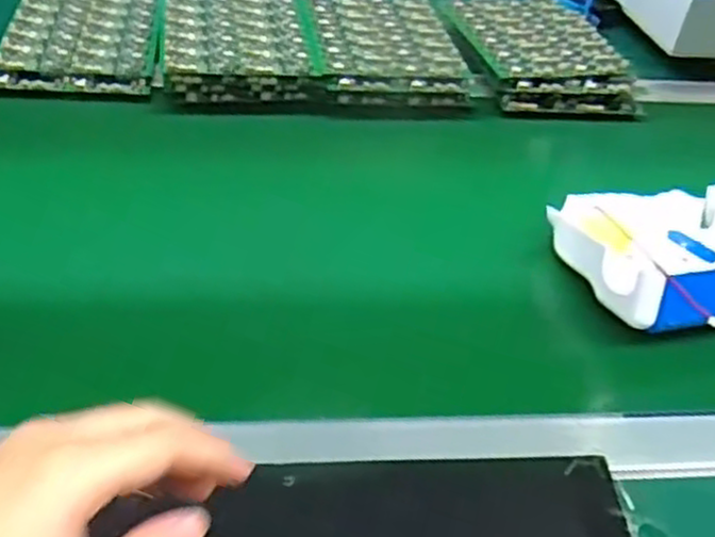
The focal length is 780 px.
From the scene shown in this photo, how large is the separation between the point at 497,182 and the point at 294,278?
34.3 centimetres

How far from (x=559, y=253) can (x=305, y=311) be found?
0.630 m

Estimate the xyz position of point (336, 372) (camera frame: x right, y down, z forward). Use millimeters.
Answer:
(-34, 162, 1225)

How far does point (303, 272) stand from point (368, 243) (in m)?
0.112

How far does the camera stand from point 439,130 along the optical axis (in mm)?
1171

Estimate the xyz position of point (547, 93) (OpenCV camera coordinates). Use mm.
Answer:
(192, -178, 801)

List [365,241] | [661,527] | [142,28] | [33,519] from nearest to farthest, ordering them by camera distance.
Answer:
[33,519] → [661,527] → [142,28] → [365,241]

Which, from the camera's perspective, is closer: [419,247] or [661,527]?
[661,527]

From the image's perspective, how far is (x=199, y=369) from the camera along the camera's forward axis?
114.9cm

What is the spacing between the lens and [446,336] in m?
1.237

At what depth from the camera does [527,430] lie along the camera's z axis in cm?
50.9

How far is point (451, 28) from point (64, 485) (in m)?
0.712

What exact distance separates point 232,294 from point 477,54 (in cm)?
52.9

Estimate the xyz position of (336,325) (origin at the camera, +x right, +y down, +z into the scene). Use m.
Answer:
(-0.033, 0.088, 1.217)

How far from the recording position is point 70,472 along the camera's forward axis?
248mm

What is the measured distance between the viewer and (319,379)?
1219 millimetres

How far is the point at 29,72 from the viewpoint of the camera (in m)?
0.729

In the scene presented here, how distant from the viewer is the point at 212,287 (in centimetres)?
114.1

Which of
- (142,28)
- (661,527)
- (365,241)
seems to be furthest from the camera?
(365,241)

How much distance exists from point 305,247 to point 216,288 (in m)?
0.149

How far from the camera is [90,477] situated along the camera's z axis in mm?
252

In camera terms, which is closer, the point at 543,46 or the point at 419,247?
the point at 543,46

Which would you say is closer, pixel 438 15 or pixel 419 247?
pixel 438 15
